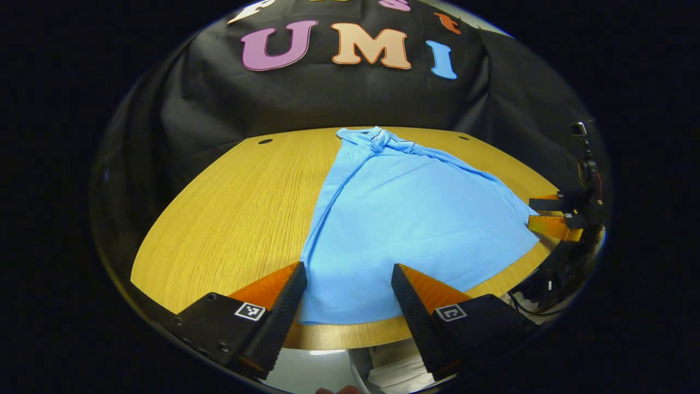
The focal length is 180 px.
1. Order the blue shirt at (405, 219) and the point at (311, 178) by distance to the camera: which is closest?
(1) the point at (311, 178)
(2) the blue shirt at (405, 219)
2
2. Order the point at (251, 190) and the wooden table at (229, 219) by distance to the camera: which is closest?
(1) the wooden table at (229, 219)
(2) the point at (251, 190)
1
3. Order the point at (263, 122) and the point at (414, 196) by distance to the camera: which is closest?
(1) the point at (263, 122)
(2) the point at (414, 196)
2
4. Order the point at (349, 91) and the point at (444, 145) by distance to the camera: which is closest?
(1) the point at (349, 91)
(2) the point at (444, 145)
2
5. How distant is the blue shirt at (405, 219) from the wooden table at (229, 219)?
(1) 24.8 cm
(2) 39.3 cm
1
